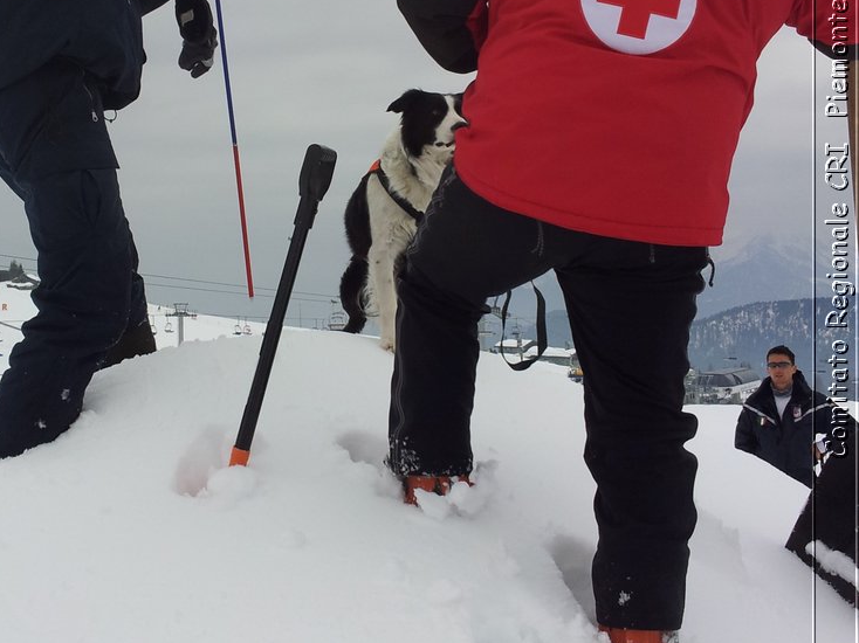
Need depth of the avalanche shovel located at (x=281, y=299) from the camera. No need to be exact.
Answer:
211 centimeters
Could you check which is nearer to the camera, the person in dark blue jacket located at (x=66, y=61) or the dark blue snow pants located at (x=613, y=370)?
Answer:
the dark blue snow pants
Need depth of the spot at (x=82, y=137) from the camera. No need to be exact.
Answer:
224 centimeters
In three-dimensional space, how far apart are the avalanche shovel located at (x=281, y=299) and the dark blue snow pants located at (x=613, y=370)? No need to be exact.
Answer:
71 centimeters
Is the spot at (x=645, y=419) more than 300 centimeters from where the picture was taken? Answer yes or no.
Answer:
no
